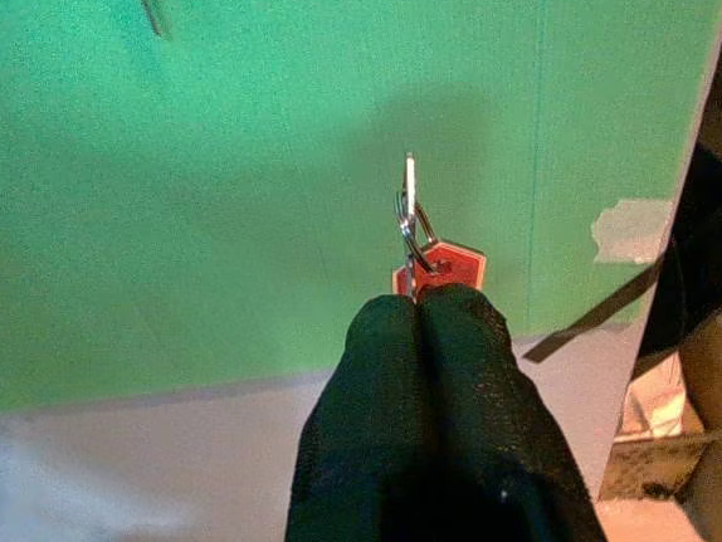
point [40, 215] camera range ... 10.3 inches
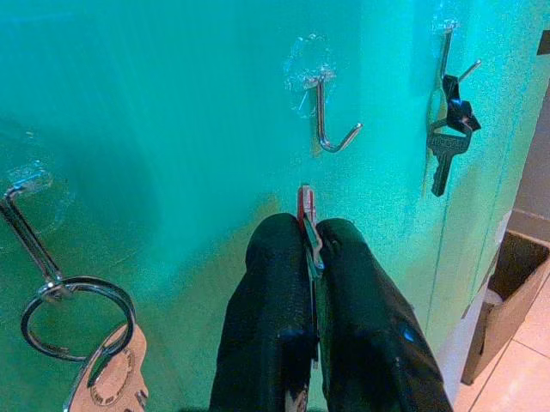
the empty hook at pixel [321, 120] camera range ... 4.6 inches
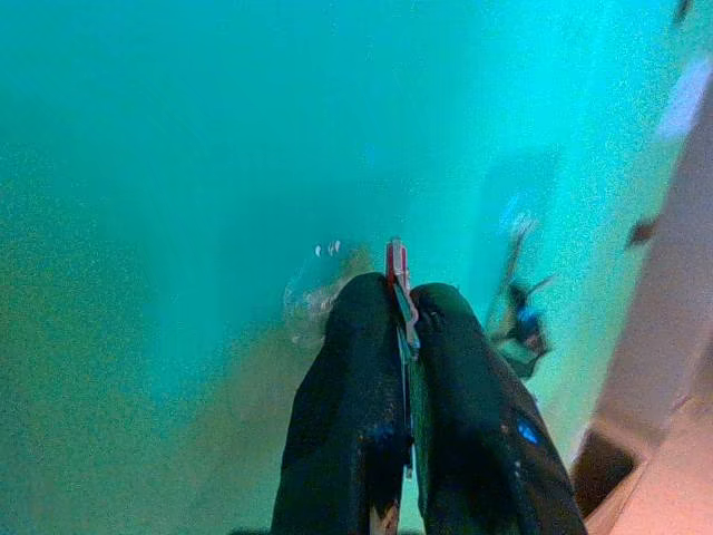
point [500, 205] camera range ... 6.0 inches
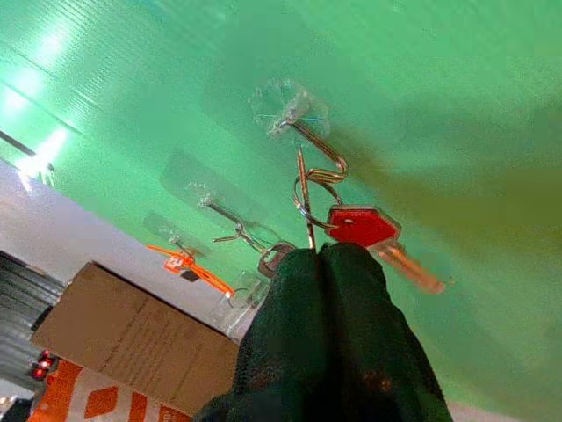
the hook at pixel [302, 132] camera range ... 4.5 inches
